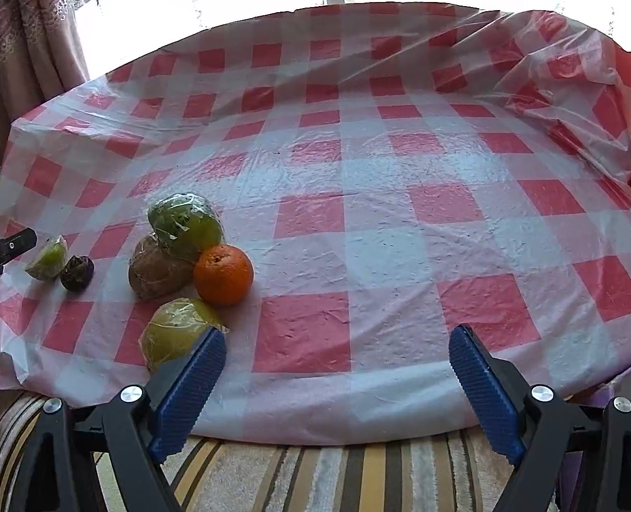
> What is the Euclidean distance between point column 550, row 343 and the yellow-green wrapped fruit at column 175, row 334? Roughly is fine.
22 centimetres
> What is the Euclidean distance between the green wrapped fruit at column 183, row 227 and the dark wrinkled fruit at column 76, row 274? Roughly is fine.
15 centimetres
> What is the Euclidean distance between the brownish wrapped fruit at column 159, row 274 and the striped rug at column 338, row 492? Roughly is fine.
18 centimetres
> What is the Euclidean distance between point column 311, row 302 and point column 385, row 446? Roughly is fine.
10 centimetres
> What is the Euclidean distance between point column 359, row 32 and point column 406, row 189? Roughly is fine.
42 centimetres
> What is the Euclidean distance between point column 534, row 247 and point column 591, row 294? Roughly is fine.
6 centimetres
